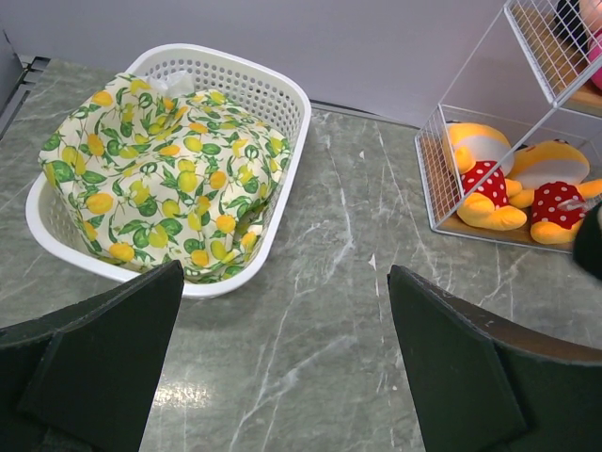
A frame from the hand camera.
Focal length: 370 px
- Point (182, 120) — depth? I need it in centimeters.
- About 45.4 cm.
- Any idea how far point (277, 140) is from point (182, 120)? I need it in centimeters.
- approx 12.4 cm
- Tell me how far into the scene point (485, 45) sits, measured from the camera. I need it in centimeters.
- The camera is 54.9 cm from point (485, 45).
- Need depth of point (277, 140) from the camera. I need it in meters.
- About 0.497 m.
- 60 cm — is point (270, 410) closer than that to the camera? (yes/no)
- Yes
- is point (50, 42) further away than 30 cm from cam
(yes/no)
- Yes
